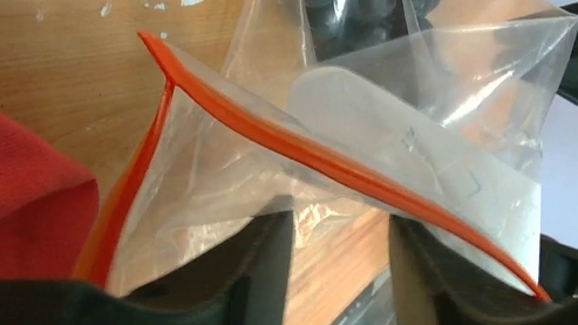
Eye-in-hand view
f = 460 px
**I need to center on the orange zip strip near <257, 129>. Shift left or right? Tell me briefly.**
The orange zip strip near <257, 129> is positioned to the gripper's left.

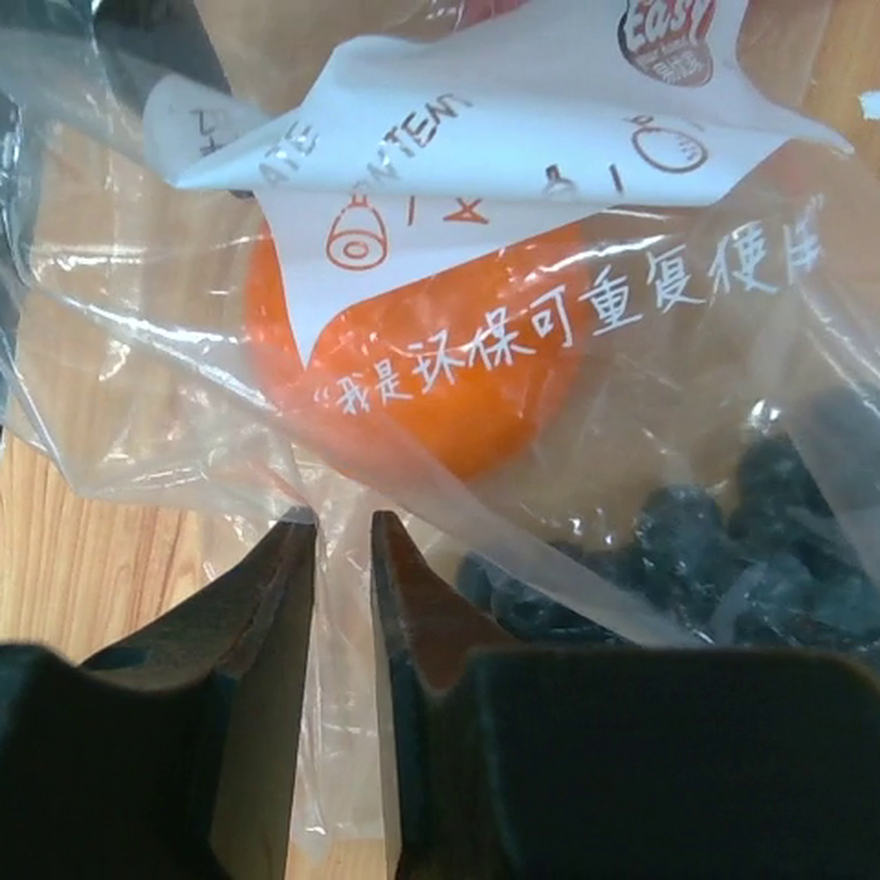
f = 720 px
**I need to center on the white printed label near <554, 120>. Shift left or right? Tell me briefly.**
The white printed label near <554, 120> is positioned to the gripper's right.

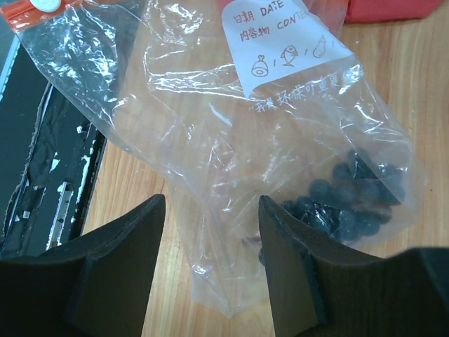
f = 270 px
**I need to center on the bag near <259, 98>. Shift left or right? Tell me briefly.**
The bag near <259, 98> is positioned to the gripper's right.

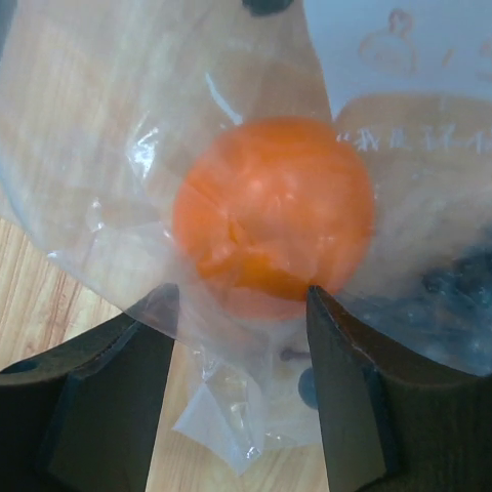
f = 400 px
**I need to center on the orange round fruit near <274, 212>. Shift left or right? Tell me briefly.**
The orange round fruit near <274, 212> is positioned to the gripper's right.

